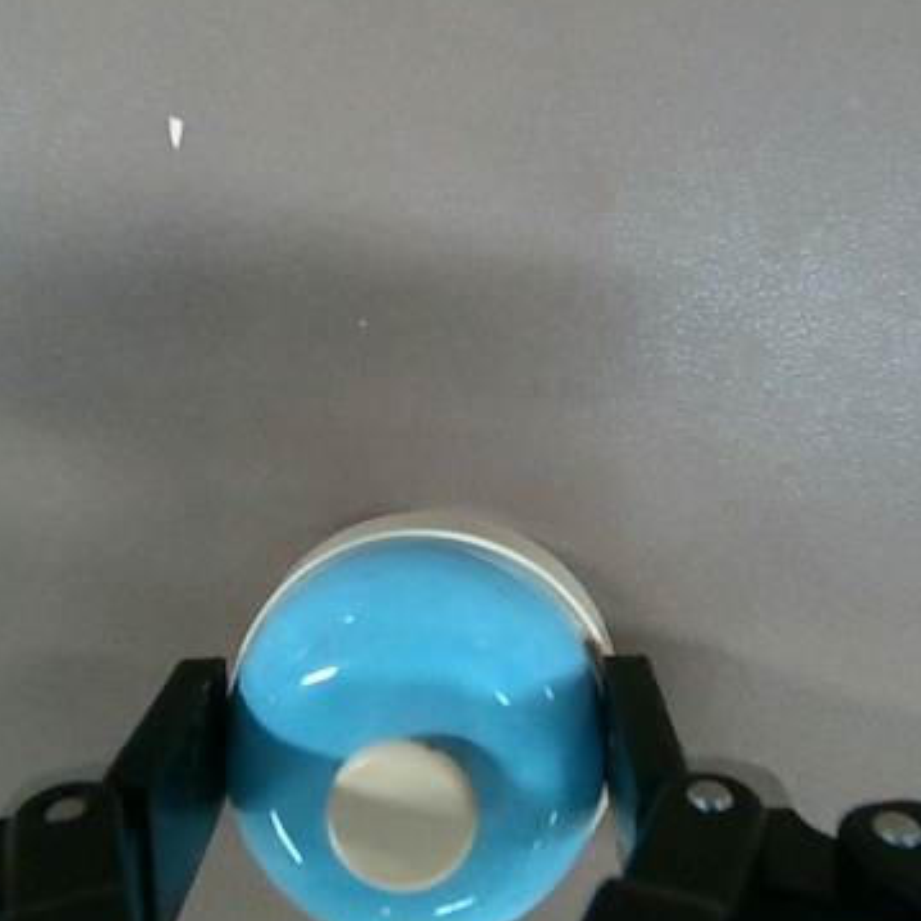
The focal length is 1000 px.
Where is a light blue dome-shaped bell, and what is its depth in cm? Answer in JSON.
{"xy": [416, 727], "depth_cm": 13.2}
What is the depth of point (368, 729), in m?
0.132
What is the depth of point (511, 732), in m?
0.133
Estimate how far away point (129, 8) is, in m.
0.168
